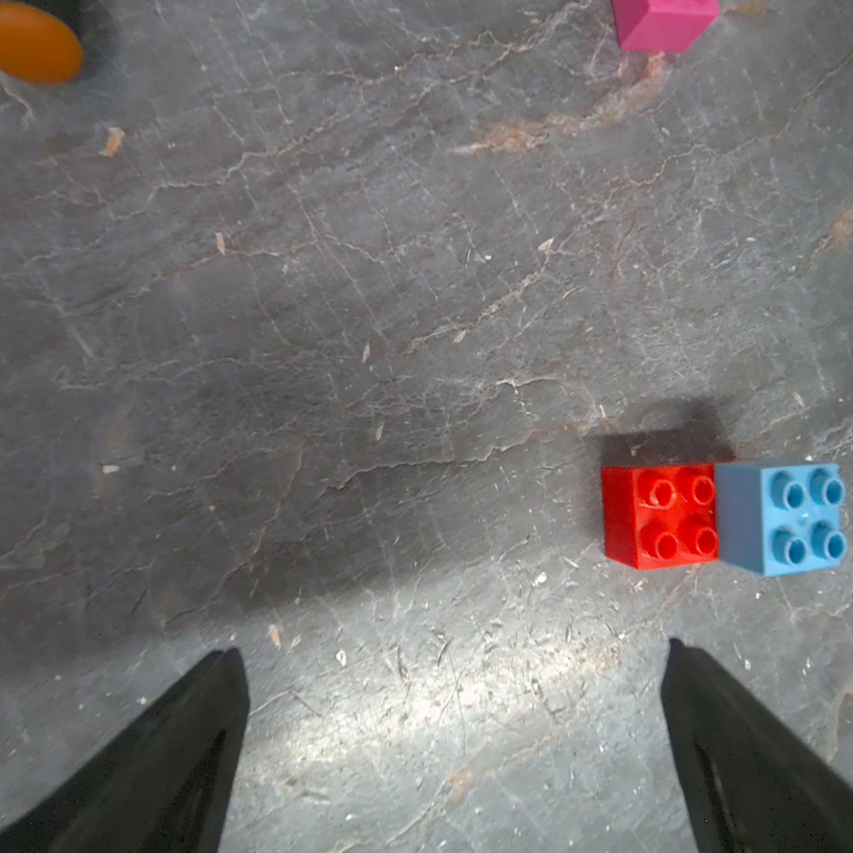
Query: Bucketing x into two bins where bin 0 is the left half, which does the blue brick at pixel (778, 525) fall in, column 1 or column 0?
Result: column 1
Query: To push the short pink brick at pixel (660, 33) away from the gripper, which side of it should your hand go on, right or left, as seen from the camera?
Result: left
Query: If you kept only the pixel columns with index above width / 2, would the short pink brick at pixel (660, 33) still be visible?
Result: yes
